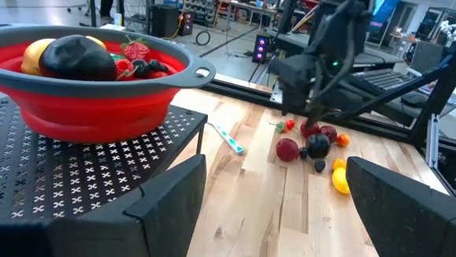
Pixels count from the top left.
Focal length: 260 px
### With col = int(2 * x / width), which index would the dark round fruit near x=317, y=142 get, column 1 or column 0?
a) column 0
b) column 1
b

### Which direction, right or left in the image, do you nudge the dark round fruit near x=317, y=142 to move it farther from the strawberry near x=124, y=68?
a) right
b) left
a

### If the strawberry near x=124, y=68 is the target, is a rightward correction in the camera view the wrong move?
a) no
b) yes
b

